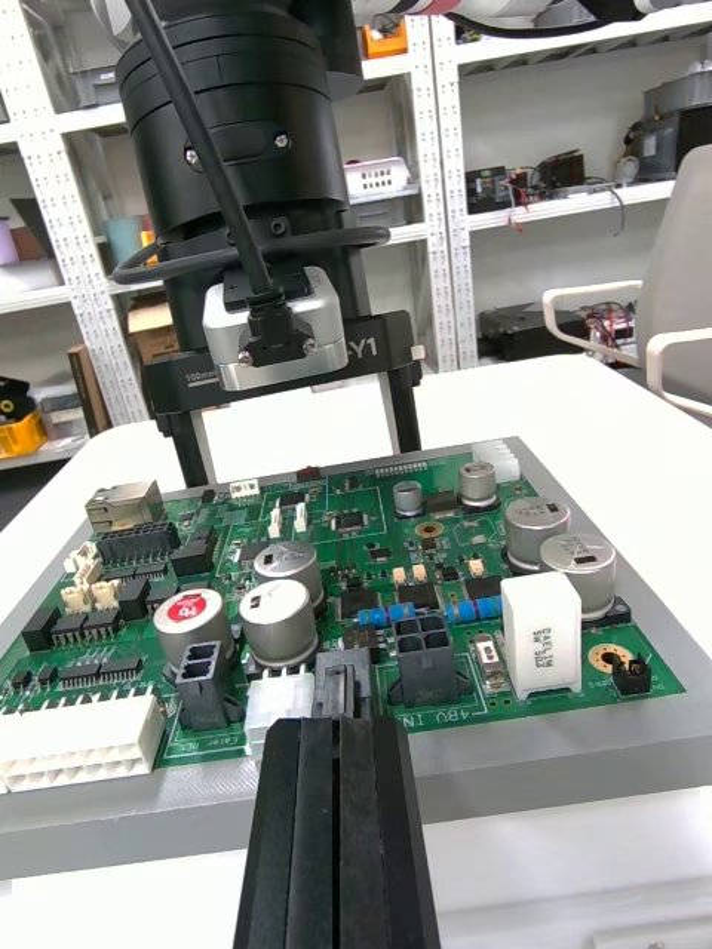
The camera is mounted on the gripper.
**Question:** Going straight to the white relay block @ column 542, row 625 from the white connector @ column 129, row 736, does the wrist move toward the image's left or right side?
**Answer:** right

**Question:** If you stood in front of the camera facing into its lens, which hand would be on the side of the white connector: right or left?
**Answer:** right

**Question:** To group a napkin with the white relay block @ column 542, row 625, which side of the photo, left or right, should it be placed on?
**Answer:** right

